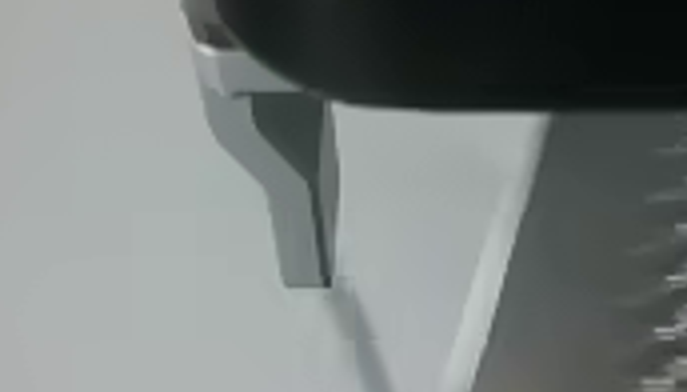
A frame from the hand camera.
### For this image, determine the depth of the spot at pixel <161, 150>. In metres, please.
About 0.455 m

### For this image, determine the depth of the spot at pixel <617, 178>. In metres, please.
About 0.433 m

### For this image, determine the depth of the spot at pixel <637, 334>. In metres, please.
About 0.407 m

### For this image, determine the depth of the spot at pixel <29, 186>. In metres, please.
About 0.452 m

